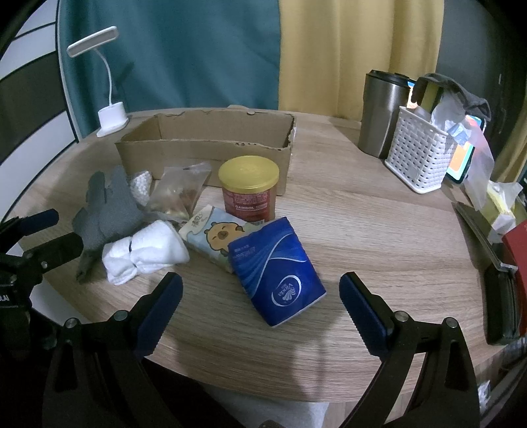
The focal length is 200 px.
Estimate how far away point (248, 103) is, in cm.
52.7
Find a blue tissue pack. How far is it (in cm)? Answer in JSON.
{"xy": [273, 268], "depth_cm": 14.9}
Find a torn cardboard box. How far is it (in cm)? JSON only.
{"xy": [267, 134], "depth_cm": 31.3}
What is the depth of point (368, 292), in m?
0.082
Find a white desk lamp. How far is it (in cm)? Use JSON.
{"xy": [112, 118], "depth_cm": 43.6}
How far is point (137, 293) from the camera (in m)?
0.157
